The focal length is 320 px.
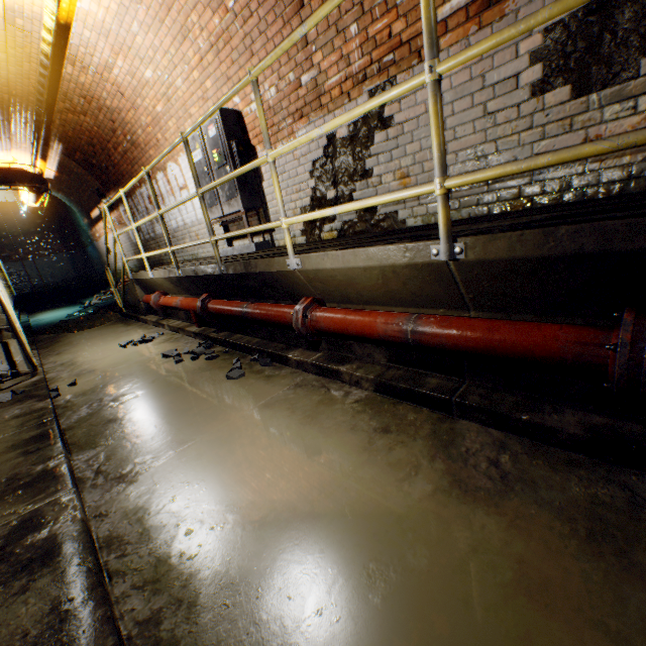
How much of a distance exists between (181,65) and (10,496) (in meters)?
5.45

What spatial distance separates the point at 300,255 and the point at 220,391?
134 centimetres

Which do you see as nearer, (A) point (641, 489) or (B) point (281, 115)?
(A) point (641, 489)

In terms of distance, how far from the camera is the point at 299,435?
6.43 ft

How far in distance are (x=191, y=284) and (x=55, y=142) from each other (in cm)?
788

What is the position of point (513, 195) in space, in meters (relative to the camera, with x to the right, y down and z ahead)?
(1.50, -1.00, 2.54)

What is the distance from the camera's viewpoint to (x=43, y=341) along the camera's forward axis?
21.6 feet

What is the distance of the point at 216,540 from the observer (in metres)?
1.37

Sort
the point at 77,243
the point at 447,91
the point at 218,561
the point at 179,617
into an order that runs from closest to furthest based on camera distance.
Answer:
the point at 179,617, the point at 218,561, the point at 447,91, the point at 77,243

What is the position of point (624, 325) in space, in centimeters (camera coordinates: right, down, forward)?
(115, 1, 123)

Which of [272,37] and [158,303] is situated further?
[158,303]

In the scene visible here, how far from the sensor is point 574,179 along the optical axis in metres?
2.25

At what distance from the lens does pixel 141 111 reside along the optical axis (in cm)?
593

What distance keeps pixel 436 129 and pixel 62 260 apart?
69.1ft

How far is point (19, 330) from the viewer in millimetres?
3674

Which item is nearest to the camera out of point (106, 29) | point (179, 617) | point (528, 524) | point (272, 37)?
point (179, 617)

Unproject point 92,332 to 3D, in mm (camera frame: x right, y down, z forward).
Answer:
(-4664, 194, 6531)

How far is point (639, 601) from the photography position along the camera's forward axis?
92cm

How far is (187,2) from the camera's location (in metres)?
3.83

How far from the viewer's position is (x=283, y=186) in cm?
438

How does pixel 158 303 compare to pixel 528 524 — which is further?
pixel 158 303

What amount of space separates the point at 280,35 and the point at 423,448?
14.0ft

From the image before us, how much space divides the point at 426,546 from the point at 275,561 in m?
0.57
